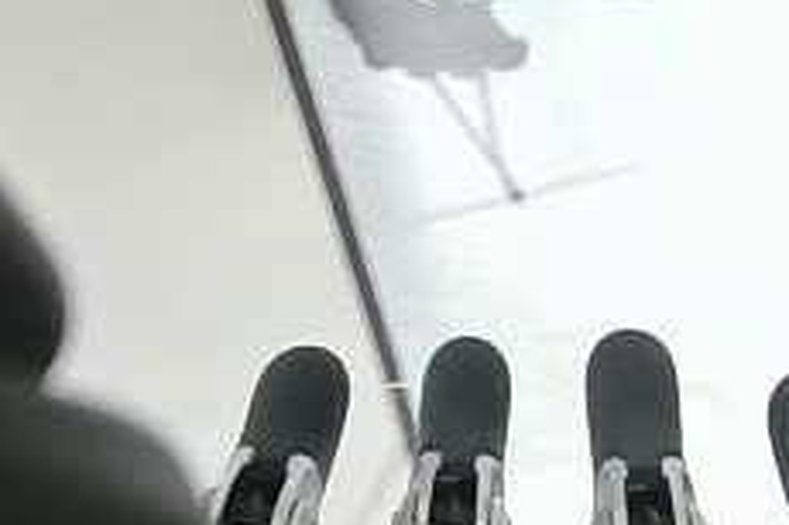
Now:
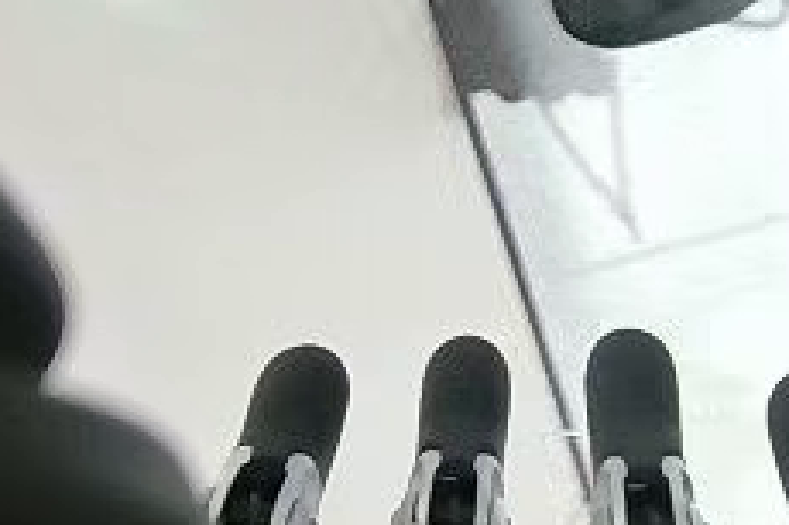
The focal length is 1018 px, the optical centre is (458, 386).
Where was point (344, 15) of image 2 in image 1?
out of view
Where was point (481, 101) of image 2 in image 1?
[309, 47]
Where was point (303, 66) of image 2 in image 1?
[108, 4]
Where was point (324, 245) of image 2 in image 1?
[131, 186]
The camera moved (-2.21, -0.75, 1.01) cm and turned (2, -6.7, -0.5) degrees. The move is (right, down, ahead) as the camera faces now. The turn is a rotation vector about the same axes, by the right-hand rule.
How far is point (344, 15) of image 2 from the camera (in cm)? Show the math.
In image 1: out of view, so can't triangulate
Depth by eye ≈ 38.6 cm
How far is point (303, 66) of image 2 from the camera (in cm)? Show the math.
In image 1: (108, 4)
Lens distortion: small
Corrected for the turn = (108, 4) rotated by (-2, 6.7, 0.5) degrees = (243, 53)
Disparity in x = 243 − 303 = -60 px
Pixels from centre = 243 − 458 = -215 px
Depth = (focal length × move right − pixels from centre × move ahead) / disparity = (1018 × (-2.21) − (-215) × 1.01) / (-60) = (-2249.78 − (-217.15)) / (-60) = -2032.63 / (-60) = 33.9 cm
